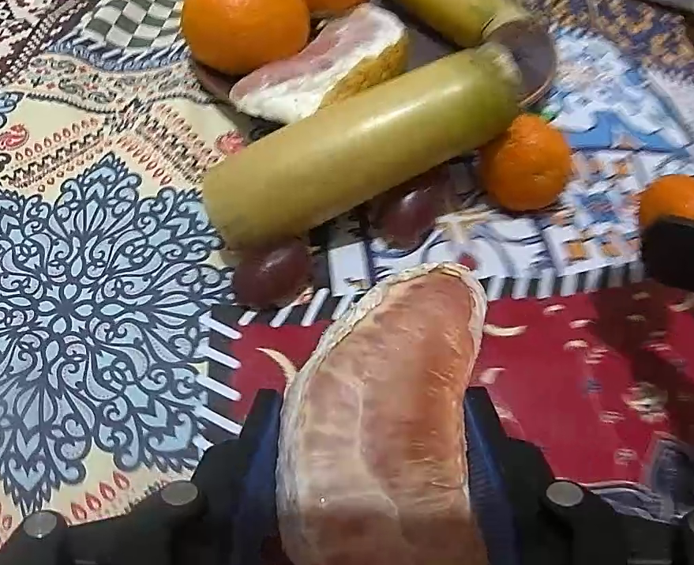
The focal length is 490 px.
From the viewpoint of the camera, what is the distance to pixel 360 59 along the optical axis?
0.185 meters

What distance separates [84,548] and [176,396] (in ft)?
0.230

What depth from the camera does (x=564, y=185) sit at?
6.73 inches

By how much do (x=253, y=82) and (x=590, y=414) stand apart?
0.175 metres

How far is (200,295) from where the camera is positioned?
0.509 feet

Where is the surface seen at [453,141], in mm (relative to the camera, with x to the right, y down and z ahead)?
(35, -47, 155)

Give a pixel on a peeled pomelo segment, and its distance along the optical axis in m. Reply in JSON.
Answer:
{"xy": [386, 465], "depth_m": 0.095}

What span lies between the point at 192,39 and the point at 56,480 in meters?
0.187

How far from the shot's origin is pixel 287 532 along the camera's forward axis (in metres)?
0.090

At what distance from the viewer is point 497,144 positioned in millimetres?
166

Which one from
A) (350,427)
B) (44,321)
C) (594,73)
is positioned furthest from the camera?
(594,73)

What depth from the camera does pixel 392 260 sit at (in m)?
0.168

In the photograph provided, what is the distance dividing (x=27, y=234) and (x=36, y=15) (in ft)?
0.693

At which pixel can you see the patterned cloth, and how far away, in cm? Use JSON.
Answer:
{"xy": [58, 307], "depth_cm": 14.4}

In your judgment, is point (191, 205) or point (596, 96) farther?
point (596, 96)

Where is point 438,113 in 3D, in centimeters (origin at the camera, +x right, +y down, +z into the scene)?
(2.9, -5.5, 14.9)

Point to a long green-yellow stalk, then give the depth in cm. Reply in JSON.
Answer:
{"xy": [358, 149], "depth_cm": 14.9}

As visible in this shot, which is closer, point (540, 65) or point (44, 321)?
point (44, 321)

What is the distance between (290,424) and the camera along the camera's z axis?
10.2cm

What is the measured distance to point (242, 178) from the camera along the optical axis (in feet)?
0.485
